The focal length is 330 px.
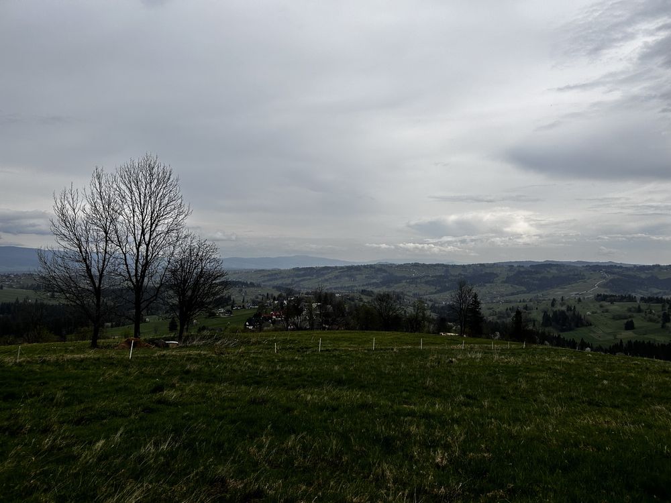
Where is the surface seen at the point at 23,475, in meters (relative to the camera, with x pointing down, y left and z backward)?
(3.73, 5.19, -5.53)

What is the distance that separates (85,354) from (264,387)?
13383mm

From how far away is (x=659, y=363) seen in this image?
29422 mm

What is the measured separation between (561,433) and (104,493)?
978cm

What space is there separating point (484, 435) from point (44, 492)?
28.6 ft

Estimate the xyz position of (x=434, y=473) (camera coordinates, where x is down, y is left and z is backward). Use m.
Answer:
(4.15, -1.85, -6.22)

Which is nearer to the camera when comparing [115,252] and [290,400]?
[290,400]

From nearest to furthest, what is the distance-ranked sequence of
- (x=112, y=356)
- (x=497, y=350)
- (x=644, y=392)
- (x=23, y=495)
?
1. (x=23, y=495)
2. (x=644, y=392)
3. (x=112, y=356)
4. (x=497, y=350)

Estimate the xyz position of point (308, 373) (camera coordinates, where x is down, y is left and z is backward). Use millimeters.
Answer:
(5947, 1287, -16156)

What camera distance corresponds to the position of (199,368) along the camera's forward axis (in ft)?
52.3

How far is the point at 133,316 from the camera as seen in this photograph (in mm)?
34125

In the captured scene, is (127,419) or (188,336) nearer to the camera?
(127,419)

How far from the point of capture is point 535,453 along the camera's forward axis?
276 inches

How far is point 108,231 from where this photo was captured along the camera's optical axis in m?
31.3

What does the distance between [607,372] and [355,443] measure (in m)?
19.7

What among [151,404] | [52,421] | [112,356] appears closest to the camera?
[52,421]

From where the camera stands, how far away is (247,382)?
1395cm

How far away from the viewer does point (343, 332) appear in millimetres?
59969

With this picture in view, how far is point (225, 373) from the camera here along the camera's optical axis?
15.2 m

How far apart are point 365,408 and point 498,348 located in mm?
36089

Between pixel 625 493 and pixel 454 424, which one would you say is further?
pixel 454 424

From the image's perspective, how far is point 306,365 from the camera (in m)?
18.8

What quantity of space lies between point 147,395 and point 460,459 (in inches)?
380
